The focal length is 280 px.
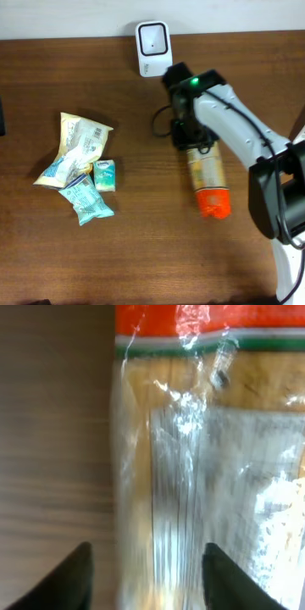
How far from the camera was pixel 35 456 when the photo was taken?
131mm

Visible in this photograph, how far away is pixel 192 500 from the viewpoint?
5.09 inches

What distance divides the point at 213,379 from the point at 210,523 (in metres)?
0.067

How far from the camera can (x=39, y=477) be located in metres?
0.136

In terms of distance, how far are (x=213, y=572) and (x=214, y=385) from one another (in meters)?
0.072

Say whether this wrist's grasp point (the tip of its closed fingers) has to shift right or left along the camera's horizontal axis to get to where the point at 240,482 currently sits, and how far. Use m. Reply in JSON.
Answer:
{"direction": "right", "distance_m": 0.043}

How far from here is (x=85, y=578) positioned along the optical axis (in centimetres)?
8.4

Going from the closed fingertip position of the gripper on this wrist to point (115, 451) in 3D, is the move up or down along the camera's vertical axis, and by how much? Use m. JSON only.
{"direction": "up", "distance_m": 0.037}

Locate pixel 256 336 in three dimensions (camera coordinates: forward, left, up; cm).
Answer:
(10.6, -4.0, 4.7)

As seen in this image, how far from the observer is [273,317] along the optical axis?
10.7cm

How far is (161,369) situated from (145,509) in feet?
0.213

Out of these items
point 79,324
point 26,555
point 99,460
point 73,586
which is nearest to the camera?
point 73,586

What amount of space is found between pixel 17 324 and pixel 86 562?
9.5 centimetres

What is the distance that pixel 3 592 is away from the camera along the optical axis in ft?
0.545

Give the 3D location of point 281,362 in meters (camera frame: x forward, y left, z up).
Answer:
(0.109, -0.051, 0.038)

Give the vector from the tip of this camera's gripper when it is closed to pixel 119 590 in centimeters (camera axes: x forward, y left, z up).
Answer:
(7.3, 1.8, -4.7)

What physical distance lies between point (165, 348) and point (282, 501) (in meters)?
0.088

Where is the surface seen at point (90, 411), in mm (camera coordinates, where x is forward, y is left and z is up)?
(124, 28, 21)

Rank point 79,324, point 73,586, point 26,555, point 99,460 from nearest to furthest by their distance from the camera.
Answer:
1. point 73,586
2. point 79,324
3. point 99,460
4. point 26,555

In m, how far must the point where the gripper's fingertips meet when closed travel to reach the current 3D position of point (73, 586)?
0.030

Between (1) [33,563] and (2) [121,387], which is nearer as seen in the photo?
(2) [121,387]

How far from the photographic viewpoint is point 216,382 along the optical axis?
0.113 m

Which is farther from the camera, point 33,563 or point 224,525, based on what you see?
point 33,563

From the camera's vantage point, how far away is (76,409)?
0.405 feet

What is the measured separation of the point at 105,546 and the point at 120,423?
7.6 centimetres

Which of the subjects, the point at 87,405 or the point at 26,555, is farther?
the point at 26,555

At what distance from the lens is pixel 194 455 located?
12.2 centimetres
